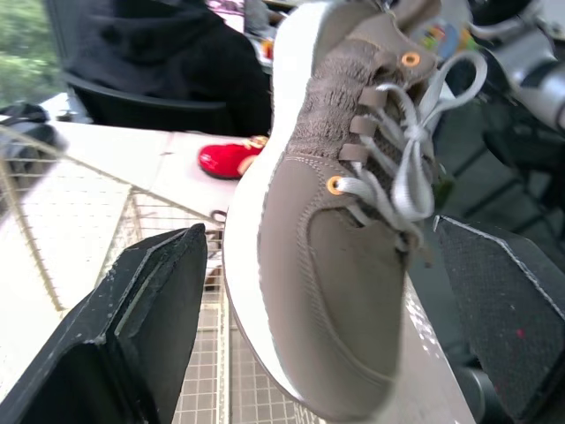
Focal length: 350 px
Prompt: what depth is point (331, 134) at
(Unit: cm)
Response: 14.7 centimetres

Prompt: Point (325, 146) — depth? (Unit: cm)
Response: 14.5 centimetres

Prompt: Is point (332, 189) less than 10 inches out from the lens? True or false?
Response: true

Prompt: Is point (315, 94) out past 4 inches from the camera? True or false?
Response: true

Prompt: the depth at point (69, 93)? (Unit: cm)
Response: 81.5 centimetres

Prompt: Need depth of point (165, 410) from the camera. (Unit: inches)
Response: 2.6 inches

